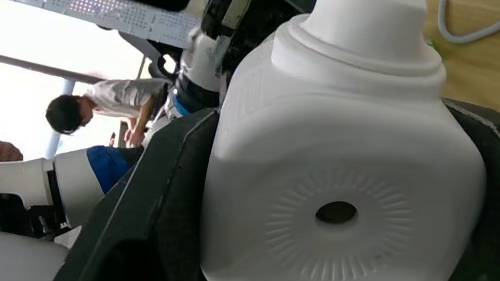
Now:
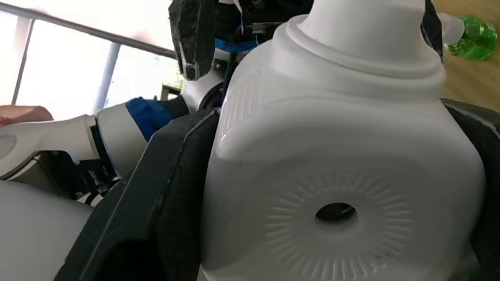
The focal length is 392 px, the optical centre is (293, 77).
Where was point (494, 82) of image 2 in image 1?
hidden
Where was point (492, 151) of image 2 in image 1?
on the gripper
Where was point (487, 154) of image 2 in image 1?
on the gripper
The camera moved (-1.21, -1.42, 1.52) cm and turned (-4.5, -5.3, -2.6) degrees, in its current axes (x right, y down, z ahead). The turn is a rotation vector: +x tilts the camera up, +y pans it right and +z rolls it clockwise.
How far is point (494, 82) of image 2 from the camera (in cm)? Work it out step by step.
In image 1: hidden, so can't triangulate
Estimated depth ≈ 38.6 cm
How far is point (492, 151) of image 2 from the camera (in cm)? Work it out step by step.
In image 1: it moves with the camera, so can't triangulate
Estimated depth ≈ 7.5 cm
